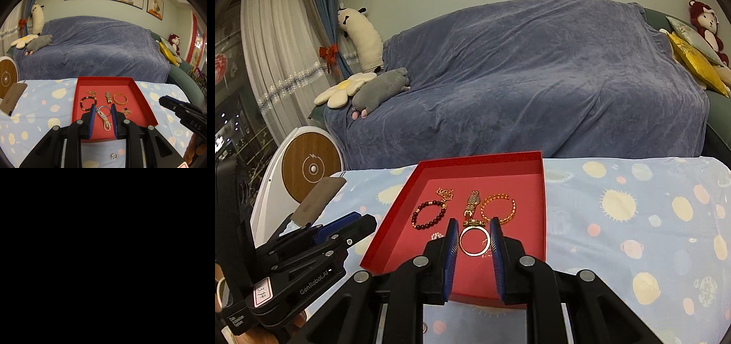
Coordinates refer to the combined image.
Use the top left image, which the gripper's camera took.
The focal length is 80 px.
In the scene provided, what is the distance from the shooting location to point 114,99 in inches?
11.62

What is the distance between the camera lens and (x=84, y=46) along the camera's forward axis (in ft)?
2.760

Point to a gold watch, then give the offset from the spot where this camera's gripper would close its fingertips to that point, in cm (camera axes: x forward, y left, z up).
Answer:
(108, 98), offset (16.4, -1.7, -0.9)

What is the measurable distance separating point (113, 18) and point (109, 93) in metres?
1.406

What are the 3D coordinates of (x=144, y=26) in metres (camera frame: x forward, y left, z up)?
(1.143, -0.844, 1.266)

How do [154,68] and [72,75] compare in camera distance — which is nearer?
[72,75]

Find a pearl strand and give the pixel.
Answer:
(106,122)

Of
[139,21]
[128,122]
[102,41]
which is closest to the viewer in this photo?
[128,122]

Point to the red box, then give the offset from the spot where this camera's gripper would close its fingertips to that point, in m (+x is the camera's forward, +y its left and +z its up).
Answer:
(103, 78), offset (0.204, 0.001, 0.071)

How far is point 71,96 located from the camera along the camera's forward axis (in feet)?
0.946

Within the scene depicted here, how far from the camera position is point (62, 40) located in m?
0.910

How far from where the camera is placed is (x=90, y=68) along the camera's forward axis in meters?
0.757

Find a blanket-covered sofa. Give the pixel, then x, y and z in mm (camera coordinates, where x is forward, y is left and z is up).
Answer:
(96, 51), at (744, 68, 350)

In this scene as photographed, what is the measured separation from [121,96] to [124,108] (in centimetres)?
5.8

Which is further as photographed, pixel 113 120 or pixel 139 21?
pixel 139 21

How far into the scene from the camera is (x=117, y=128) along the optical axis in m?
0.071

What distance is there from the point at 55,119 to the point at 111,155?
0.196m

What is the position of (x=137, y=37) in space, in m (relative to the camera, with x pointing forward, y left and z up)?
(1.074, -0.564, 0.831)

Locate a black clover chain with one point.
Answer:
(126,111)

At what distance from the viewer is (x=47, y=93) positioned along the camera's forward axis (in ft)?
0.900

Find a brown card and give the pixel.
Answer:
(12, 98)

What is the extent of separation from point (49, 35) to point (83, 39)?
0.566 metres

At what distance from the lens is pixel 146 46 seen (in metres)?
1.054
